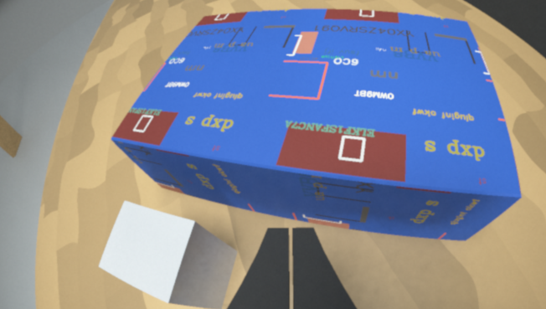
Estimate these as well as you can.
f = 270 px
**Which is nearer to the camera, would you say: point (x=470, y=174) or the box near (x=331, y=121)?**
point (x=470, y=174)

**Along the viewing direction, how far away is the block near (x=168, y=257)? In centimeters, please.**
9

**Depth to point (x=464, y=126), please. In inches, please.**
3

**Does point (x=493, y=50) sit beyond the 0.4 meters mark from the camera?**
no

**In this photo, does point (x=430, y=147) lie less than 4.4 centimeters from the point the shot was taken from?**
no

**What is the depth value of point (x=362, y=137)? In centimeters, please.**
9

